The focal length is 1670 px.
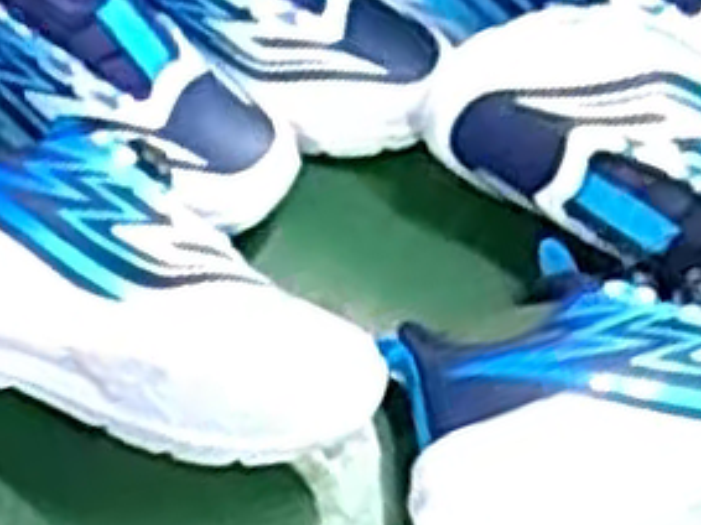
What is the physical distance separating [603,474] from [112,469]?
0.200 meters

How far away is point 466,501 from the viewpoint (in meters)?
0.684

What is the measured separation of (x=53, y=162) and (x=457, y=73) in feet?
0.652

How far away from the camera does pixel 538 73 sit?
77.5 centimetres

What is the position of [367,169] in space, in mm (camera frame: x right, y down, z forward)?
(7, -43, 796)

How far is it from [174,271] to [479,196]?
0.182m

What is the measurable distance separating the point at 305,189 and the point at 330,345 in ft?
0.421

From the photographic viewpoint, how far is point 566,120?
74.2cm

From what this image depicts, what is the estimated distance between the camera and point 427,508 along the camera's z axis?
2.236ft

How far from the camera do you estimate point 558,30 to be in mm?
770

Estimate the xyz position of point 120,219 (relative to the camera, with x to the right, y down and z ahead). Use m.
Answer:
(-0.093, -0.018, 0.675)

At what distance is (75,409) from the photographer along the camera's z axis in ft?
2.312

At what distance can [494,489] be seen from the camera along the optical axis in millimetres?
683

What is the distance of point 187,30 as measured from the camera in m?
0.768

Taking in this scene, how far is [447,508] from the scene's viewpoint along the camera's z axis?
0.683 m

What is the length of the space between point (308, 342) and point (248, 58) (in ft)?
0.559

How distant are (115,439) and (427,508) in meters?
0.135

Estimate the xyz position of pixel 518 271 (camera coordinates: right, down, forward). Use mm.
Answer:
(75, 5, 788)
